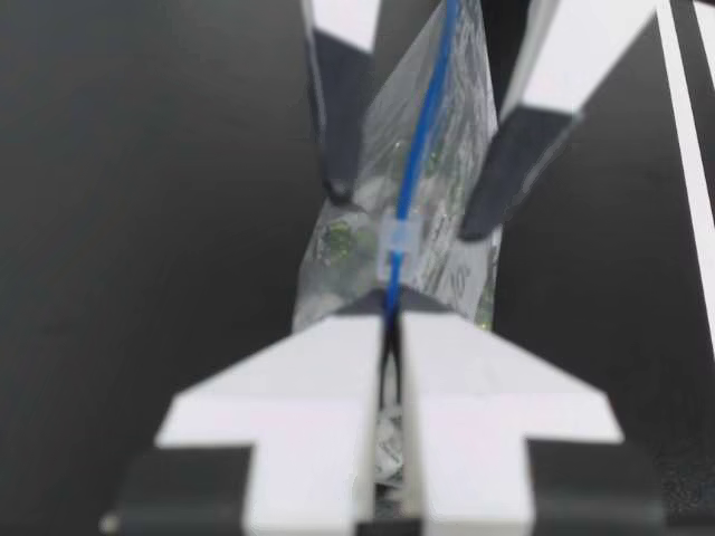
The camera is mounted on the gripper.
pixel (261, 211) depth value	348 millimeters
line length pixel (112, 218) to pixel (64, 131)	70 millimeters
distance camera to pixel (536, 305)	330 millimeters
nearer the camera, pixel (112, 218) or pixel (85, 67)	pixel (112, 218)
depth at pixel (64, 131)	372 millimeters
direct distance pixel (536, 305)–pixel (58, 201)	232 millimeters
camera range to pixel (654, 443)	292 millimeters
